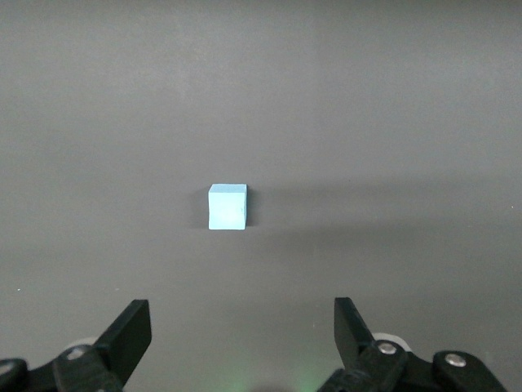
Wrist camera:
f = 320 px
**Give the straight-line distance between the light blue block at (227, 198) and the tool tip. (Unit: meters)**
0.340 m.

